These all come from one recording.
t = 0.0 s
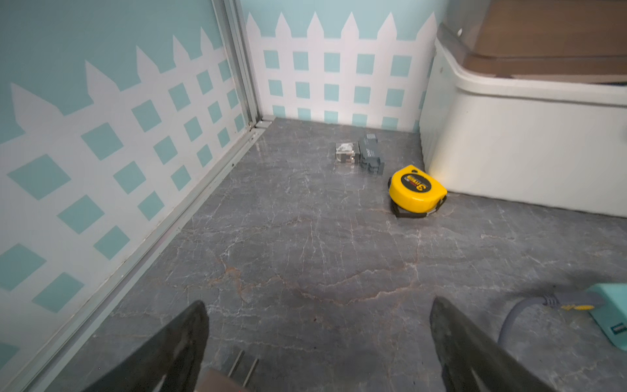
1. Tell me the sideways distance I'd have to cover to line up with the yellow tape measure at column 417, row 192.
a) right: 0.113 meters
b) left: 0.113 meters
a)
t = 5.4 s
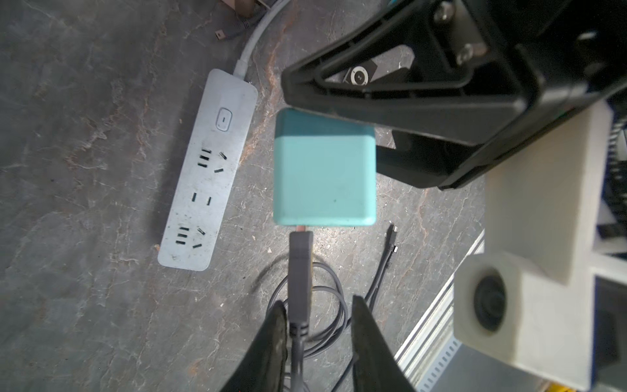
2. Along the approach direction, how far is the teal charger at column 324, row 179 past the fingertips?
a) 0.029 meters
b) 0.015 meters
b)
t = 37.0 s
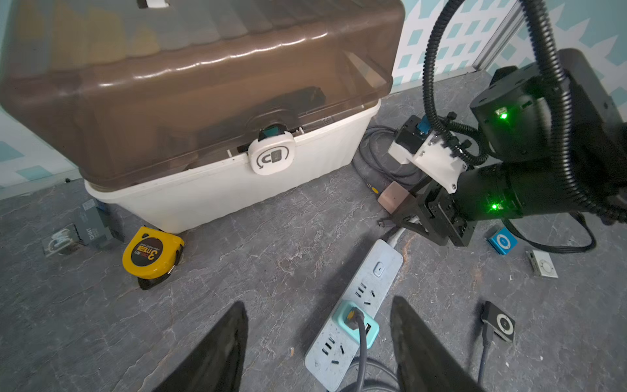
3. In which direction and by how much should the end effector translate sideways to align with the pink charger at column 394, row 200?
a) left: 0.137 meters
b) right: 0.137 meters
b)
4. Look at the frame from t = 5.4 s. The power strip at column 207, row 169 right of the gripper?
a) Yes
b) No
b)
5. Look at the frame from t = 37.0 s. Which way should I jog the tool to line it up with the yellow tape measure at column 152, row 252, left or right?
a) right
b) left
b)
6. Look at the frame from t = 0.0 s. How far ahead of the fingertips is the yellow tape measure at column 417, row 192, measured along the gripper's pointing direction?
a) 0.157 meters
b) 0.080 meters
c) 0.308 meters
a)
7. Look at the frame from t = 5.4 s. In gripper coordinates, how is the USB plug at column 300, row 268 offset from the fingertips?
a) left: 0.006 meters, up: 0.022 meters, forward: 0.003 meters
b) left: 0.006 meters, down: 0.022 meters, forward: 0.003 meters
a)
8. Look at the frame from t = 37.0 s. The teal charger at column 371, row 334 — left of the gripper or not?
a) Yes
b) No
b)
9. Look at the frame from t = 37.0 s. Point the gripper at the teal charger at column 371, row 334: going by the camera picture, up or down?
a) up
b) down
b)
